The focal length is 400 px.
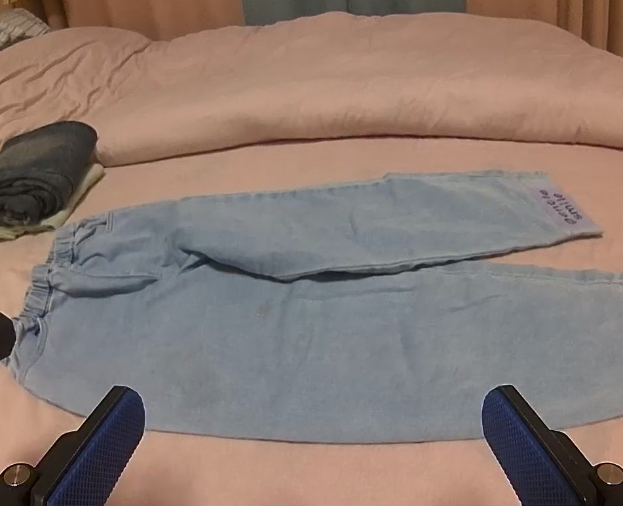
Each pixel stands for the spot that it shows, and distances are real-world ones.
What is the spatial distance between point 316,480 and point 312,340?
11.6cm

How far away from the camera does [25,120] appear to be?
777 mm

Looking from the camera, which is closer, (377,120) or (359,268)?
(359,268)

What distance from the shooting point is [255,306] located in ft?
1.171

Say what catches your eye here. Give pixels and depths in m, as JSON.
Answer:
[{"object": "rolled pink duvet", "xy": [351, 91], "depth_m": 0.586}]

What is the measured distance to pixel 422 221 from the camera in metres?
0.413

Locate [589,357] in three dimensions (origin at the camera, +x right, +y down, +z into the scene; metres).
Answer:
(0.215, 0.079, 0.252)

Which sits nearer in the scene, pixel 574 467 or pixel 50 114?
pixel 574 467

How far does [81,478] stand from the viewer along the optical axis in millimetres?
68

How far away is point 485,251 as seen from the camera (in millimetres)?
360

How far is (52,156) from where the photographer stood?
0.565 meters

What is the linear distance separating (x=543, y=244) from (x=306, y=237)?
24.5 cm

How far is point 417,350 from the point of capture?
29.2 cm

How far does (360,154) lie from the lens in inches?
22.40

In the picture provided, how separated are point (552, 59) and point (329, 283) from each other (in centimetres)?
69.1

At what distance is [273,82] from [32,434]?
63.2cm

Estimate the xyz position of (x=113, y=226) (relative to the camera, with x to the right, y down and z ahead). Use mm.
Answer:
(-257, -37, 482)

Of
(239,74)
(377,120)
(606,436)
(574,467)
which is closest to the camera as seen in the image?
(574,467)
